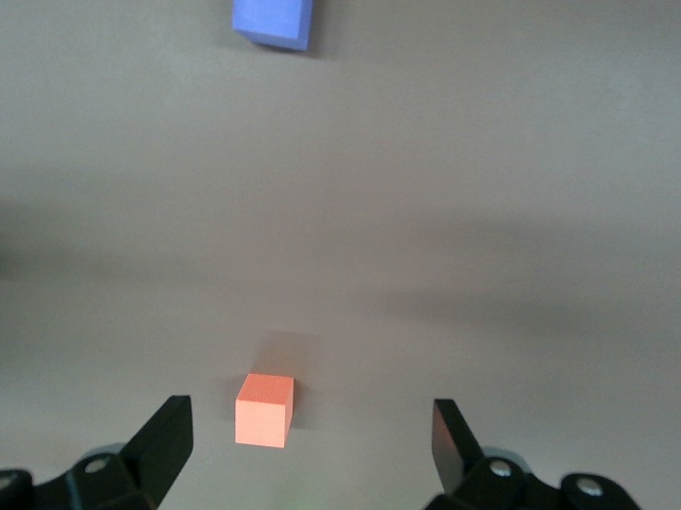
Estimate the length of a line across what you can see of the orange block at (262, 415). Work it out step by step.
Actual size: about 8.2 cm
Endpoints: (260, 444), (267, 376)
Size in pixels = sqrt((267 - 260)^2 + (444 - 376)^2) = 68 px
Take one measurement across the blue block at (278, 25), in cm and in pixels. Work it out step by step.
Actual size: about 7.2 cm
Endpoints: (232, 25), (310, 25)
Size in pixels = 310 - 232 = 78 px
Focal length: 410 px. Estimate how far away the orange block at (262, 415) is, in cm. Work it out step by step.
Depth = focal length * actual size / size in pixels = 410 * 8.2 / 68 = 49.4 cm
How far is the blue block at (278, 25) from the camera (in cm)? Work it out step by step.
Depth = focal length * actual size / size in pixels = 410 * 7.2 / 78 = 37.8 cm
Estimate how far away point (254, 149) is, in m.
0.453
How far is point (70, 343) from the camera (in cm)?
53.7
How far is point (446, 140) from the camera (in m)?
0.443
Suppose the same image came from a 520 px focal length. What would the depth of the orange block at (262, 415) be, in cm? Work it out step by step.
Depth = focal length * actual size / size in pixels = 520 * 8.2 / 68 = 62.7 cm
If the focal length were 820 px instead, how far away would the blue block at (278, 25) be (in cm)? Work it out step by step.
Depth = focal length * actual size / size in pixels = 820 * 7.2 / 78 = 75.7 cm
